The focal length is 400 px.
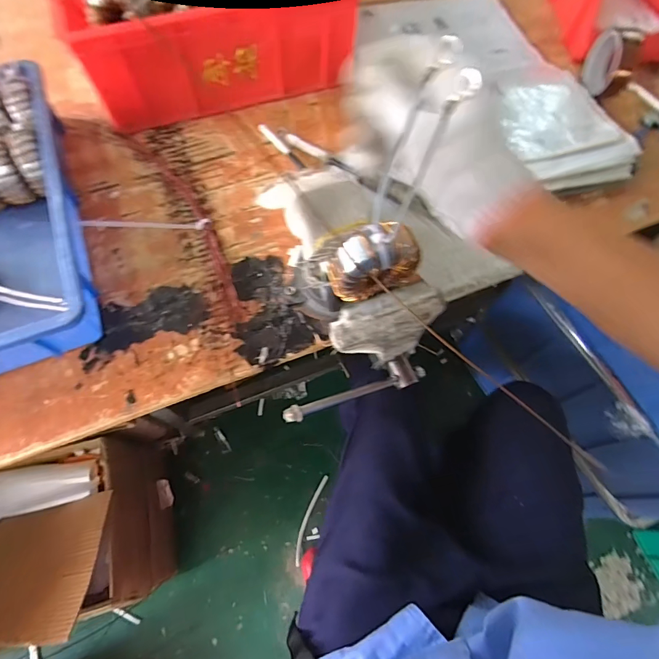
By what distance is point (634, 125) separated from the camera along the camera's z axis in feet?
2.064

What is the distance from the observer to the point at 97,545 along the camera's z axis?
73.9 centimetres

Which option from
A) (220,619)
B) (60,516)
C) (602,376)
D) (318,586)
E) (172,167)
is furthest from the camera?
(220,619)

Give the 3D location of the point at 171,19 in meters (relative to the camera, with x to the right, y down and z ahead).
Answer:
(-0.198, -0.389, 0.505)

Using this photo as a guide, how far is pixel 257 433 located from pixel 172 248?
0.767 metres

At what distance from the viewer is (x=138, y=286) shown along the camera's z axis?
1.646 ft

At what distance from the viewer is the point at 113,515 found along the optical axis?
0.771m

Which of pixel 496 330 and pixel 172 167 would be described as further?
pixel 496 330

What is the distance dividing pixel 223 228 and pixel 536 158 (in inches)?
17.73

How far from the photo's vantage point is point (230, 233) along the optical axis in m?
0.537

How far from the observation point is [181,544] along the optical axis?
1.054 meters

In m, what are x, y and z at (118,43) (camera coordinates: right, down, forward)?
(-0.260, -0.352, 0.495)

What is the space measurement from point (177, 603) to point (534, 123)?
1258 mm

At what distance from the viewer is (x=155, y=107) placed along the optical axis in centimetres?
58.4

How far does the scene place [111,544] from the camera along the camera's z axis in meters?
0.752

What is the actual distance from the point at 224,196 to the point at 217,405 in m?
0.702

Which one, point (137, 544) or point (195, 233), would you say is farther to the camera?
point (137, 544)

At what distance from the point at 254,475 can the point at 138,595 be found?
38.3 centimetres

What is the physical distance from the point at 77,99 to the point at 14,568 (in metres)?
0.851

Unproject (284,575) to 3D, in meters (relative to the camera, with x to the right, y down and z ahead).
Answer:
(-0.115, 0.623, 1.019)

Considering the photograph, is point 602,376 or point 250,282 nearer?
point 250,282

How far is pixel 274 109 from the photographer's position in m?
0.637

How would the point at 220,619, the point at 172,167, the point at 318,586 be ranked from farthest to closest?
the point at 220,619 > the point at 172,167 > the point at 318,586
